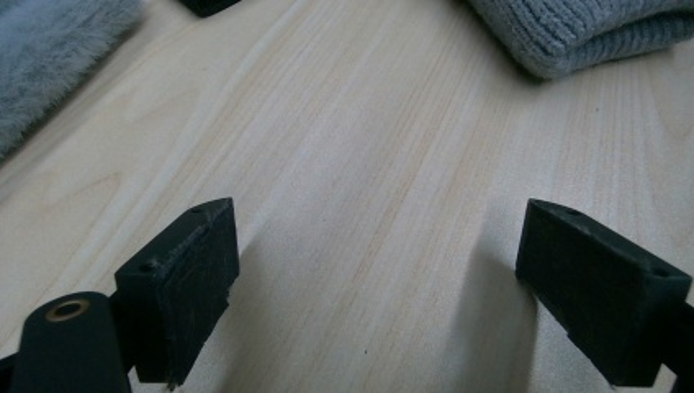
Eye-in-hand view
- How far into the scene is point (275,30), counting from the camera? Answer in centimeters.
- 15.3 cm.
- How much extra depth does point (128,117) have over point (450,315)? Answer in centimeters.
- 3.1 cm.
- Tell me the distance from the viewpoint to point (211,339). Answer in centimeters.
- 9.6 cm.
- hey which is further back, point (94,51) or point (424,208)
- Point (94,51).
